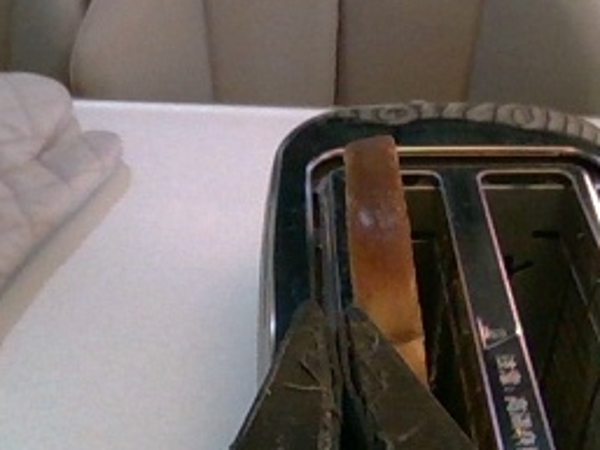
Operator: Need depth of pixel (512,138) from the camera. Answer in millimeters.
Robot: 400mm
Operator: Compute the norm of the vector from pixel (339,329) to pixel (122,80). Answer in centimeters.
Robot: 74.5cm
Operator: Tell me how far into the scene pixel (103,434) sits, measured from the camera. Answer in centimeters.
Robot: 51.8cm
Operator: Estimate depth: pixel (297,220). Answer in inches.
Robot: 14.1in
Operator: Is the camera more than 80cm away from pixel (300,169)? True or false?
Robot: false
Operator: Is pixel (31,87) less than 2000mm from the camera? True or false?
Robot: true
